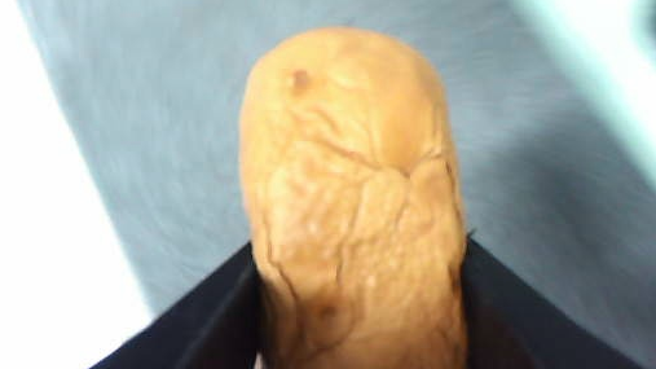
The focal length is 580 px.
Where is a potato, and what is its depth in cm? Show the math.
Pixel: (349, 162)
Edge pixels: (253, 241), (463, 221)
Size in pixels = √((463 − 253)² + (241 − 221)²) = 211 px
Real size ≈ 4.0 cm
Distance = focal length × real size / size in pixels = 580 × 4.0 / 211 = 11.0 cm
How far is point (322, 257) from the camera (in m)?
0.102
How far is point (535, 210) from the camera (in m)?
0.247
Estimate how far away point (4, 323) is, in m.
0.267
